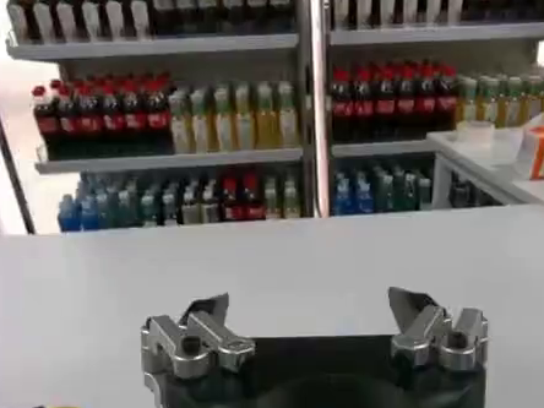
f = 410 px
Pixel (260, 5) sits 4.2 ft from the camera.
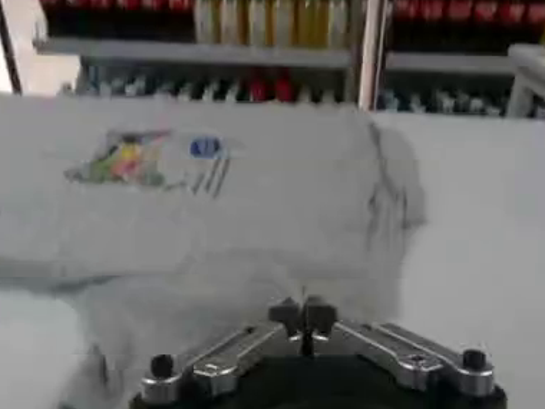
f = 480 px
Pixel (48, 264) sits 1.0 ft from the camera.
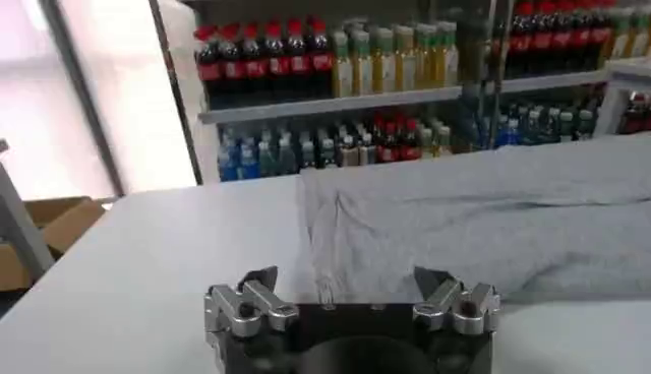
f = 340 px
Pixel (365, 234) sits 1.0 ft from the camera.
